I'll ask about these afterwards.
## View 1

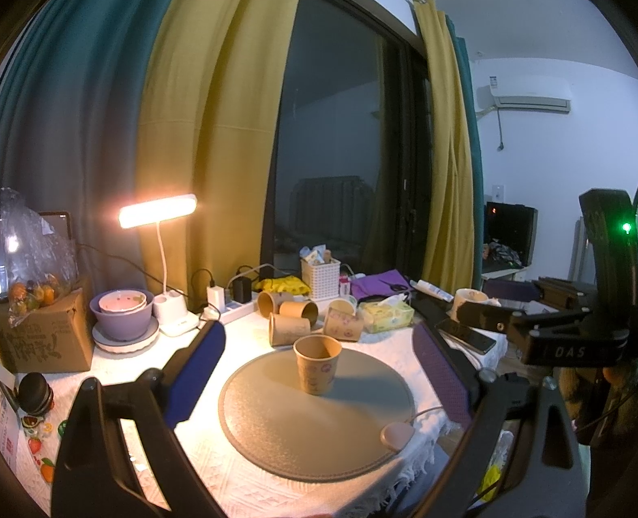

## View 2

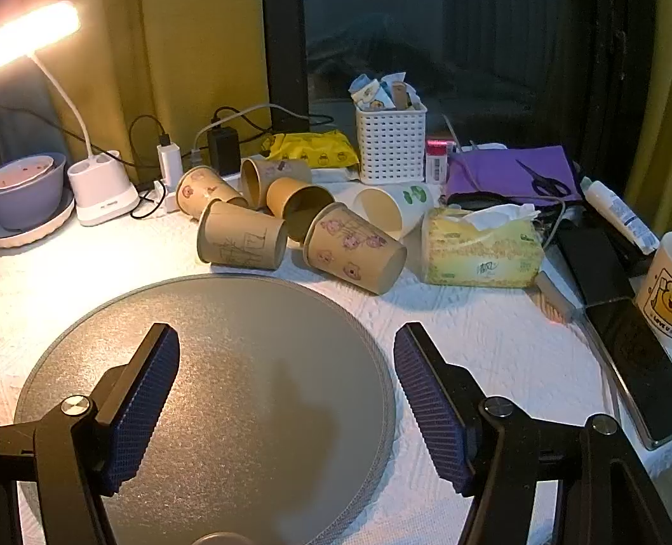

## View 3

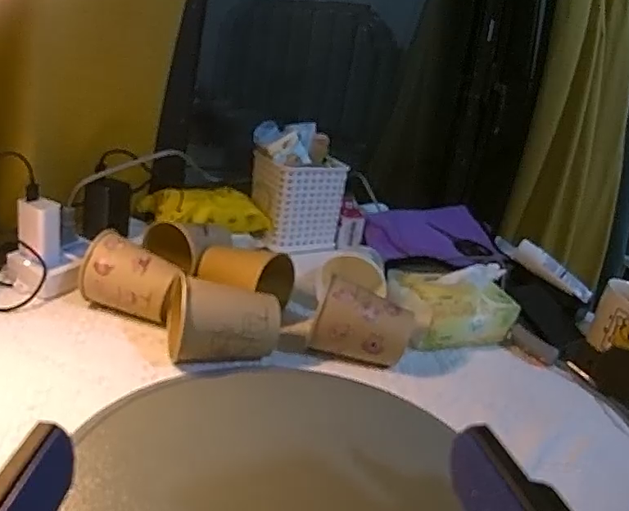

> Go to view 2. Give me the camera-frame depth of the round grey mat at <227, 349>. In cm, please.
32.6
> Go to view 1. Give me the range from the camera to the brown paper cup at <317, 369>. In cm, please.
35.4
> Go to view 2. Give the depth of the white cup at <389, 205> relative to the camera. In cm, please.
41.8
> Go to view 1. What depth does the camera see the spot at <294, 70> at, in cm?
79.7
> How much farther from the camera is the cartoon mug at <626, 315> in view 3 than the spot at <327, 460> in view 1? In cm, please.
27.7
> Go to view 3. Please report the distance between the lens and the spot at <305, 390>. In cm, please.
40.4
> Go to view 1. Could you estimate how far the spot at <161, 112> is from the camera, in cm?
43.2
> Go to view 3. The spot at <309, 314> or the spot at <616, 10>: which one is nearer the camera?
spot at <309, 314>
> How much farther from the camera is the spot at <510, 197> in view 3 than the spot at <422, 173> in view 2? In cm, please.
64.8
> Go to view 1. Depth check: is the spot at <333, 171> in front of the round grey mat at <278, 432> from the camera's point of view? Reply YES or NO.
NO.
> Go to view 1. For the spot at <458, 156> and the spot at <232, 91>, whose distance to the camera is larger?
spot at <458, 156>
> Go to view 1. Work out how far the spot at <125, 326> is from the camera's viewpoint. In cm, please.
39.2
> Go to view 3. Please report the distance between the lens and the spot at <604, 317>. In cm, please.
55.1
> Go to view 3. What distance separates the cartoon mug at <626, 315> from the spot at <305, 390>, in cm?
40.7
